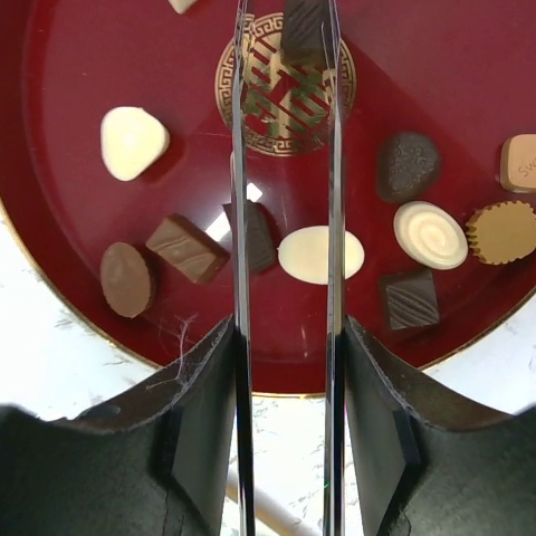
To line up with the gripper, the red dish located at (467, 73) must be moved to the left in this image.
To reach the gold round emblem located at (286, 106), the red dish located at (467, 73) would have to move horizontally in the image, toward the left.
